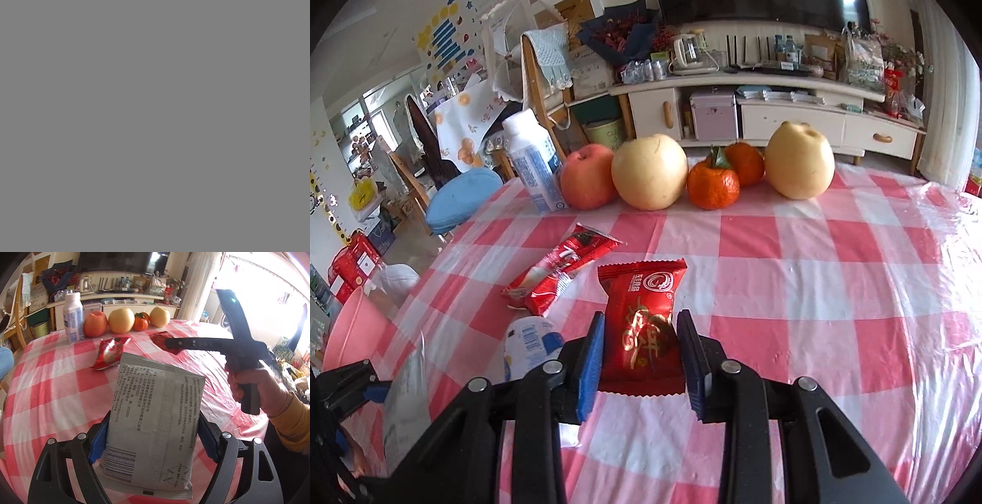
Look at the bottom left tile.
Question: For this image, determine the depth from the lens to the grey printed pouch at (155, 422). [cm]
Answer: 8.7 centimeters

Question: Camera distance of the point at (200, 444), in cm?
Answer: 15.1 centimeters

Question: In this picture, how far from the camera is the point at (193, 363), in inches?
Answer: 11.7 inches

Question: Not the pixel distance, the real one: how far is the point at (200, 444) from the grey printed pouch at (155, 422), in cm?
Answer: 11.4 centimeters

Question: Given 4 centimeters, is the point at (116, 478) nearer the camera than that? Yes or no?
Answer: no

